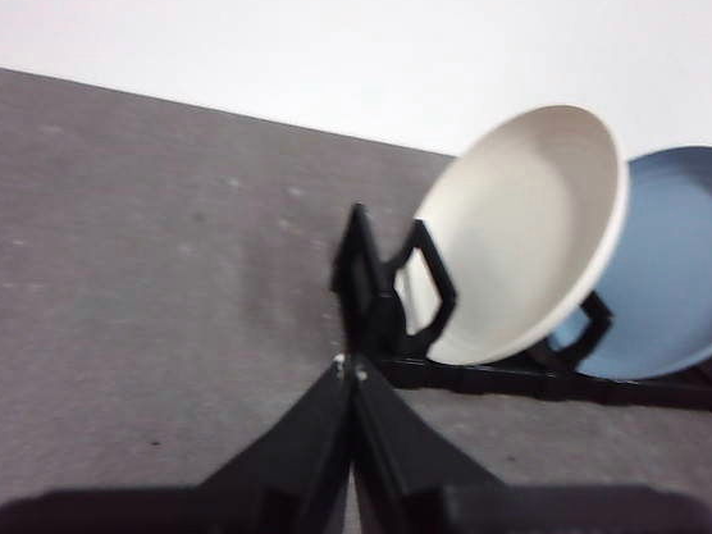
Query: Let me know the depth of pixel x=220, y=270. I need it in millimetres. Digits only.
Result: 461
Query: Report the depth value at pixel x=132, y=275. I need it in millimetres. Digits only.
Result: 427
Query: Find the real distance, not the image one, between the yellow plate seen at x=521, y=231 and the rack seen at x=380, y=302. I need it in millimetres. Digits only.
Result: 136
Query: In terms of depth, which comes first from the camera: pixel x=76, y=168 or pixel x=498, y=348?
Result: pixel x=498, y=348
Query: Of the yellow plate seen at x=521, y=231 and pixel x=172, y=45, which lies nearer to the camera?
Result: yellow plate seen at x=521, y=231
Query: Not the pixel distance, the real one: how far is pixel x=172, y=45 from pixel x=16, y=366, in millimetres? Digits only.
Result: 492
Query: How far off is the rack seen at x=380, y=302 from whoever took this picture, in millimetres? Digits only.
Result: 359
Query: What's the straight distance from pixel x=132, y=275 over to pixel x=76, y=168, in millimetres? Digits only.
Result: 170
